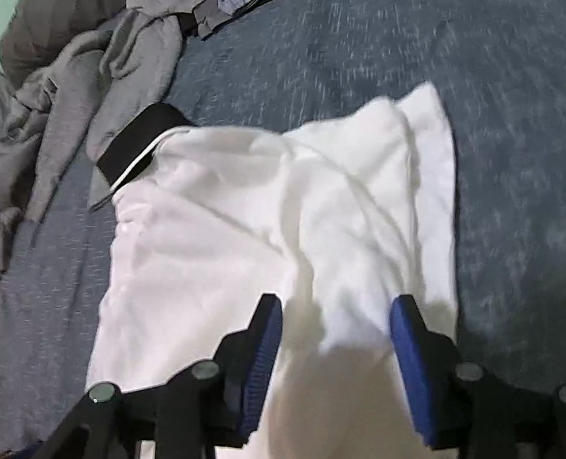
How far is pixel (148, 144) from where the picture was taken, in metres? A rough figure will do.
Estimated at 0.20 m.
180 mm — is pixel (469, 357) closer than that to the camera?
Yes.
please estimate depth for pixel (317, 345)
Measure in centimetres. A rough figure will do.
Roughly 14 cm from the viewpoint.
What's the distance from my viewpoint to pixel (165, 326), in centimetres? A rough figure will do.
Maybe 18 cm.
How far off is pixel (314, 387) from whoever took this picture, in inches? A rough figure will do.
The camera is 5 in from pixel (314, 387).
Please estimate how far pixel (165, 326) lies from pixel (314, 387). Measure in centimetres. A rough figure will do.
roughly 9 cm
